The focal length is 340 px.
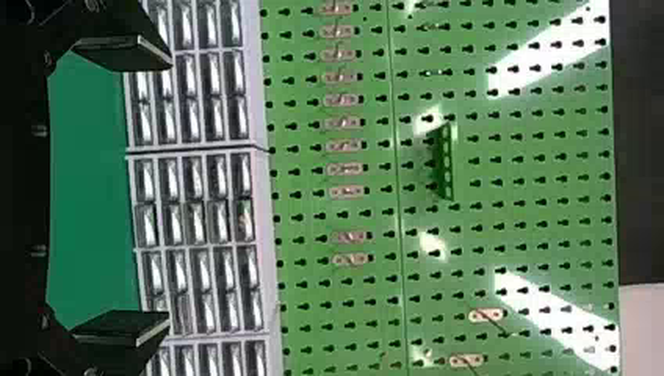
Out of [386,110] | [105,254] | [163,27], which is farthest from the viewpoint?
[386,110]

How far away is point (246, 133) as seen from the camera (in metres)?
0.585

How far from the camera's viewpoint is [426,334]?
2.482ft

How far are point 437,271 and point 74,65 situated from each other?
0.762 meters

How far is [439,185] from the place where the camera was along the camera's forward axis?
2.428ft

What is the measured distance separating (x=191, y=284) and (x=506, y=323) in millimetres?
676

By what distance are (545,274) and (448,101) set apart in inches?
17.73

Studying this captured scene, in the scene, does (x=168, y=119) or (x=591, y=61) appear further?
(x=591, y=61)

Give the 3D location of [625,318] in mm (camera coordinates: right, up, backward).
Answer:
(745, -325, -853)

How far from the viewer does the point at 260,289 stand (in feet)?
1.949

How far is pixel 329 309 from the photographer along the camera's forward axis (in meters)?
0.751

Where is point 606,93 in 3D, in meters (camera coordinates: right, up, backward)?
(0.611, 0.220, -0.748)

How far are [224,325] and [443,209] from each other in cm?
50.4

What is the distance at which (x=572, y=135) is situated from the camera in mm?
750

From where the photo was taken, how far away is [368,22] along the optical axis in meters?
0.735

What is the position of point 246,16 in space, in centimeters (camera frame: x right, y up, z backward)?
(-15.6, 31.5, -60.5)

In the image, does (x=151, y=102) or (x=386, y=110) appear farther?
(x=386, y=110)

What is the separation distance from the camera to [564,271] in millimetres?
760

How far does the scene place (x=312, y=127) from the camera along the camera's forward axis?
0.739 m

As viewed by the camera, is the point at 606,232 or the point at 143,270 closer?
the point at 143,270

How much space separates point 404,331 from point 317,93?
0.563 m

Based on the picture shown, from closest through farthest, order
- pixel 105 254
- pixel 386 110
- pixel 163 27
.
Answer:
pixel 105 254, pixel 163 27, pixel 386 110

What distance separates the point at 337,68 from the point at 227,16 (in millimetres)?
249
